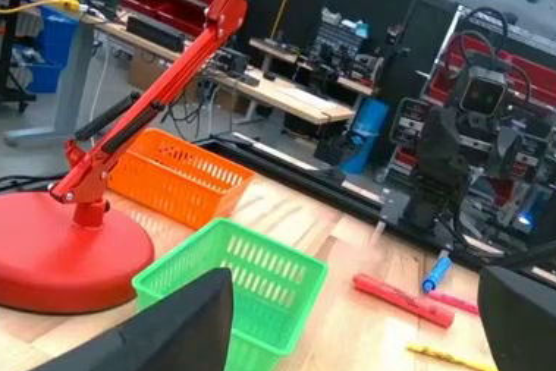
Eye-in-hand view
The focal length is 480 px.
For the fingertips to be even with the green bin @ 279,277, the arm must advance 296mm.
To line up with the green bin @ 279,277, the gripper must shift left.
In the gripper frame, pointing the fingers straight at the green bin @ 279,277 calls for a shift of 47mm left and 154mm down.
